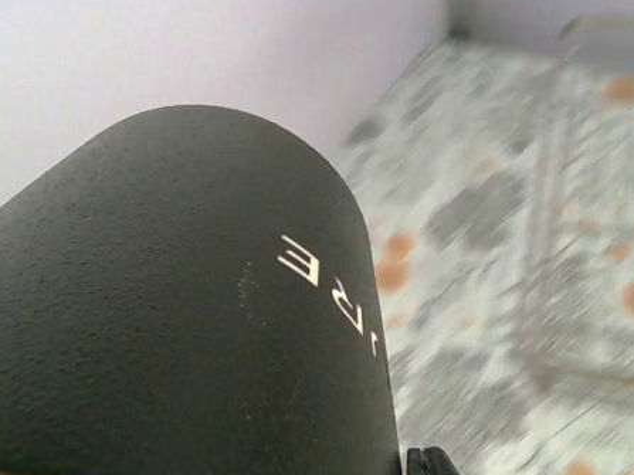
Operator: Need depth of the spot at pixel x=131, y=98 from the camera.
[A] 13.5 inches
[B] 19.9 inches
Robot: B
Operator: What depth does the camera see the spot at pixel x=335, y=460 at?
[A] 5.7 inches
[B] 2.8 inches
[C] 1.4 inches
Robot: B
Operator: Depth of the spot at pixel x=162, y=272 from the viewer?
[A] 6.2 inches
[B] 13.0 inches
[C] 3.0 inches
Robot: C
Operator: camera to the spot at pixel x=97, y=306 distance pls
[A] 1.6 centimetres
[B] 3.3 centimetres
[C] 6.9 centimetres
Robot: C
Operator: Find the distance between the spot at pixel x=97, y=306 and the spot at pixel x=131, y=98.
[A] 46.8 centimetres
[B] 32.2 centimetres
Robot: A
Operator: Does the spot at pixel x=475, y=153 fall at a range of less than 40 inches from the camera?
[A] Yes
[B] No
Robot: A
